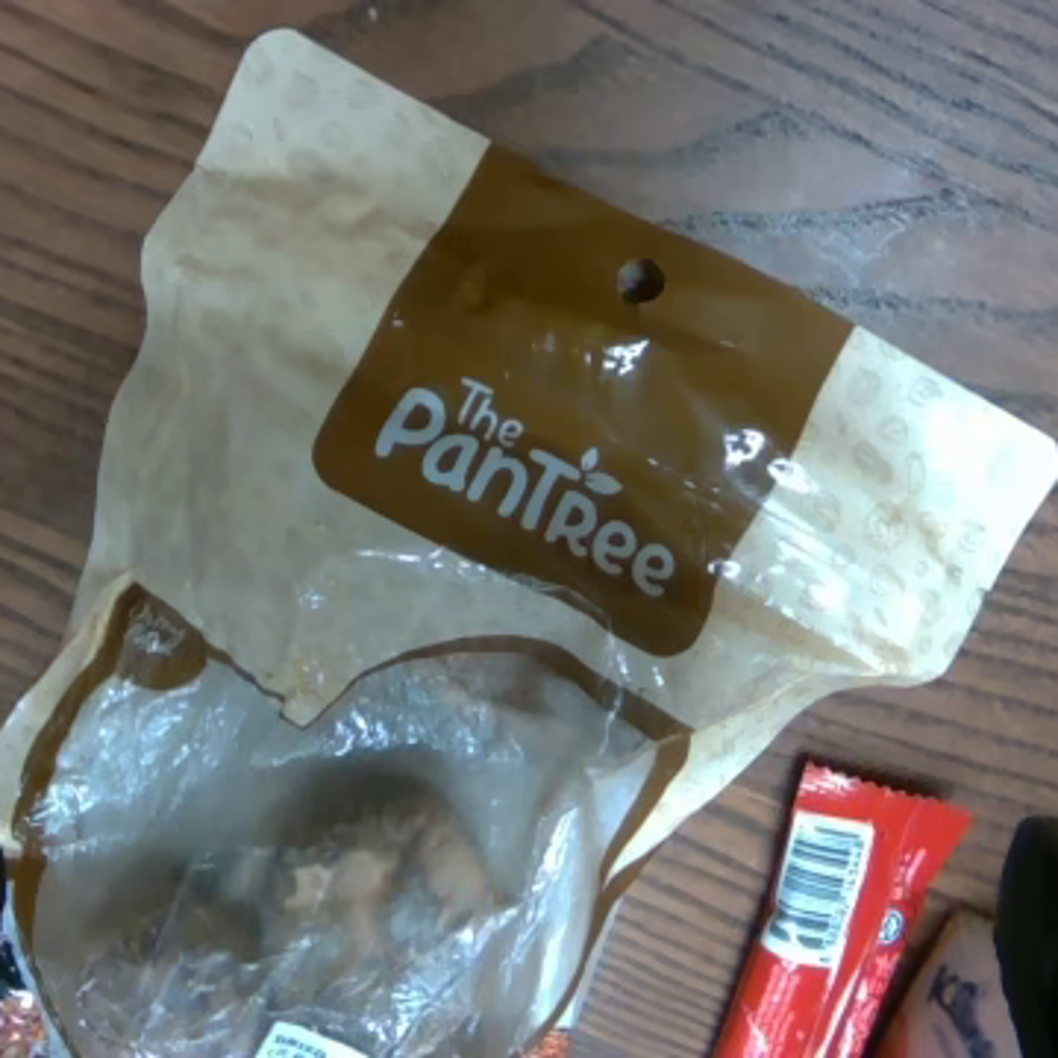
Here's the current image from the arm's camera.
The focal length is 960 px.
**Question:** how wide would u say the printed barcode at (827, 847) is
(in mm)
**Answer:** ~15 millimetres

**Question:** Quick one: depth of the printed barcode at (827, 847) in mm?
**Answer:** ~189 millimetres

**Question:** What's the depth to the tan PanTree snack bag at (548, 509) in mm?
**Answer:** ~154 millimetres

